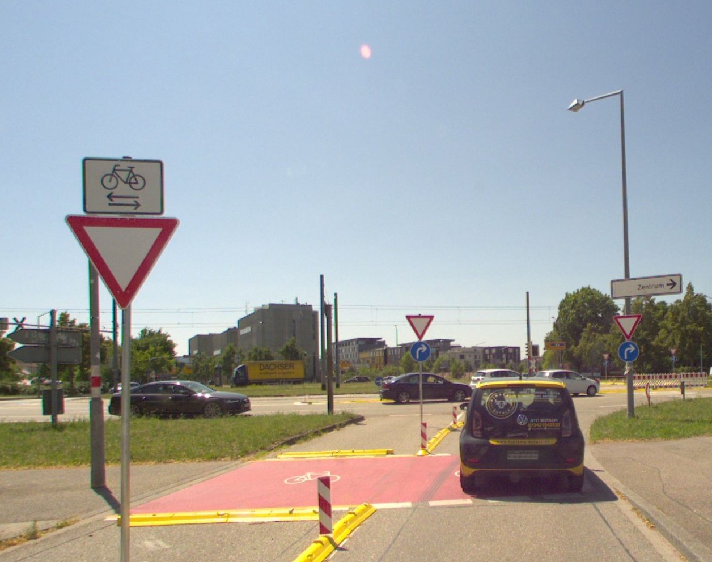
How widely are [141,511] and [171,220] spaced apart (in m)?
3.17

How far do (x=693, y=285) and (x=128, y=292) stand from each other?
2885 inches

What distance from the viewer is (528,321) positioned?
49785 millimetres

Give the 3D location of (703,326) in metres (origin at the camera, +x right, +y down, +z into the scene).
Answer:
(42.22, 4.89, 59.27)

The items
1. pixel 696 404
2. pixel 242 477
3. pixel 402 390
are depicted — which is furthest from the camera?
pixel 402 390

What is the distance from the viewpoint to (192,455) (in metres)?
10.9

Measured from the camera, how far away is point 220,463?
396 inches

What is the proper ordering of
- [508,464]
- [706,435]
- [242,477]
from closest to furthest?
1. [508,464]
2. [242,477]
3. [706,435]

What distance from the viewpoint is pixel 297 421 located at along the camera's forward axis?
16.4m

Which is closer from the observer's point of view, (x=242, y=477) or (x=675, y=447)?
(x=242, y=477)

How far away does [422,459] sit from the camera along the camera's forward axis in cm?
943

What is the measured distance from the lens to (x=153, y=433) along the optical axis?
14746mm

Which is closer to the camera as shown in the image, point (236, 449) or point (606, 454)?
point (606, 454)

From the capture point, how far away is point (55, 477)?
9661 mm

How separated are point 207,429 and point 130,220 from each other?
1118 centimetres

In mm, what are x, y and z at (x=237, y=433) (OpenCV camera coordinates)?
(-2655, 3629, 13755)

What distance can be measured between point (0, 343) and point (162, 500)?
71509mm

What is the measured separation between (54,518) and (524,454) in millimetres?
5055

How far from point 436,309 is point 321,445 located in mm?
5942

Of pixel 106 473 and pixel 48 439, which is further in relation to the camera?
pixel 48 439

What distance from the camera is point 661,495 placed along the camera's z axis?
5.35 m

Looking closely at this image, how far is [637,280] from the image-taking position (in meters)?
14.6

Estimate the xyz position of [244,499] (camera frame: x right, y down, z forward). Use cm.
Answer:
(-130, 264, 689)
